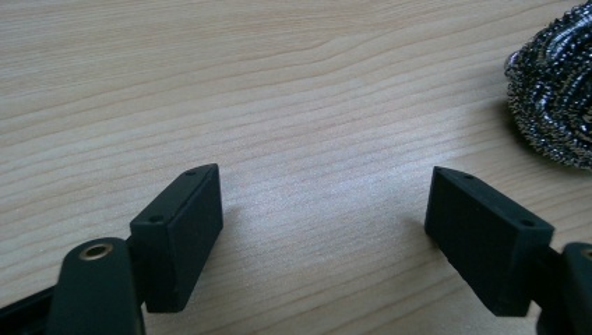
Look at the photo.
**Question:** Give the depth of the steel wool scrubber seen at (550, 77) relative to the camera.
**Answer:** About 4.0 in

